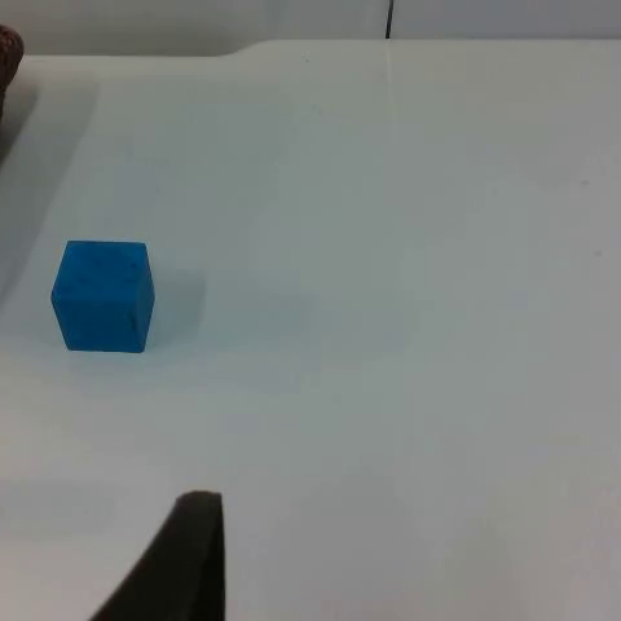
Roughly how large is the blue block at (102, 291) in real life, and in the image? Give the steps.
True size ~ 6.7 cm
Endpoints: (101, 350), (104, 242)
Apparent size = sqrt((104 - 101)**2 + (350 - 242)**2) = 108 px
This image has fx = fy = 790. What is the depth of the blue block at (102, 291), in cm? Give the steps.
Distance = focal length * true size / apparent size = 790 * 6.7 / 108 = 49.0 cm
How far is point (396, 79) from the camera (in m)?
0.693
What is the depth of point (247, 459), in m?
0.447
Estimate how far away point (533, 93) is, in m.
0.677
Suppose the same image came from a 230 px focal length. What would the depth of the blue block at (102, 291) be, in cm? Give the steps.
Distance = focal length * true size / apparent size = 230 * 6.7 / 108 = 14.3 cm
